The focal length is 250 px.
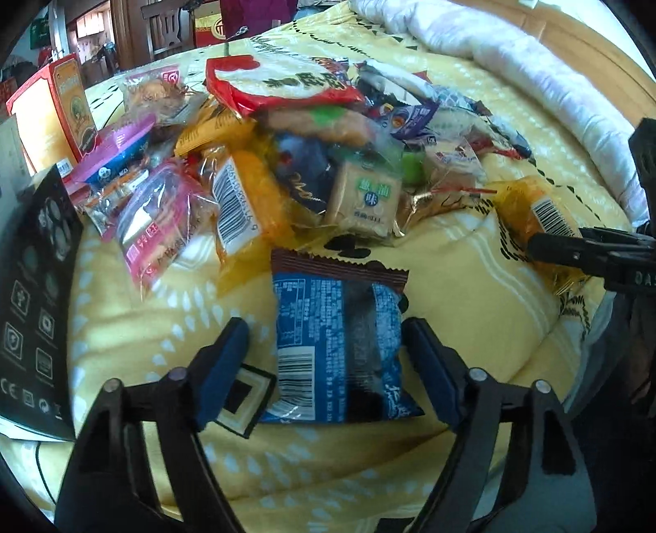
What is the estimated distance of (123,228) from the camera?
113 mm

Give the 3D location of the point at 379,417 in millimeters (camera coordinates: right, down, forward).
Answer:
(20, 56, 76)

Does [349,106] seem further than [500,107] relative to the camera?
No

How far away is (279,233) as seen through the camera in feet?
0.390

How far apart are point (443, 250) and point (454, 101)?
169mm

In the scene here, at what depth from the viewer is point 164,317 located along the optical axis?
10.4cm

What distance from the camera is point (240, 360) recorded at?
9.1 cm

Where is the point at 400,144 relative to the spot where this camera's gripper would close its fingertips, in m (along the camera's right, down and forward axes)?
(0.049, -0.110, 0.014)

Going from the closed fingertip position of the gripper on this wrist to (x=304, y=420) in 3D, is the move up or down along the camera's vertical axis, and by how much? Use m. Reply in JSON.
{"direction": "down", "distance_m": 0.022}

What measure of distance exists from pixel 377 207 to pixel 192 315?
11.1 cm

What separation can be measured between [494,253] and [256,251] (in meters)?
0.138

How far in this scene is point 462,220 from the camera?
15.4 centimetres

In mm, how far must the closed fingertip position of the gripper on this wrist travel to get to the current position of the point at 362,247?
47

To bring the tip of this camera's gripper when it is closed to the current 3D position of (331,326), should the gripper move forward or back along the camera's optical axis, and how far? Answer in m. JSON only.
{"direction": "back", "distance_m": 0.043}

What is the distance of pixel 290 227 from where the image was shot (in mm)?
125

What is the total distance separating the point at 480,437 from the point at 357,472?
0.176 feet

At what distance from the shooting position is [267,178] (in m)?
0.129

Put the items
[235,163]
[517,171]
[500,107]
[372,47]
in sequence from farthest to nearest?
[372,47] > [500,107] > [517,171] > [235,163]

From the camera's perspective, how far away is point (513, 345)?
0.097 metres

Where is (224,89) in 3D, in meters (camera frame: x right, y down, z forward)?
(-0.055, -0.094, 0.107)

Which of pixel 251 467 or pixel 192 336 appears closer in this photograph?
pixel 251 467

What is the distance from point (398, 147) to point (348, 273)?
0.310 ft

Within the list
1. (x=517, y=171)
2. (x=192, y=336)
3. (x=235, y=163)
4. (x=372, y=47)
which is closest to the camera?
(x=192, y=336)

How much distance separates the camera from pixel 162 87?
5.54 inches

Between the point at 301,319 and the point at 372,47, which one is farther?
the point at 372,47

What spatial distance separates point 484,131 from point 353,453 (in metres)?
0.262

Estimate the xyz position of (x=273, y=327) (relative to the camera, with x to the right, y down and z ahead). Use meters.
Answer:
(-0.022, 0.029, 0.105)
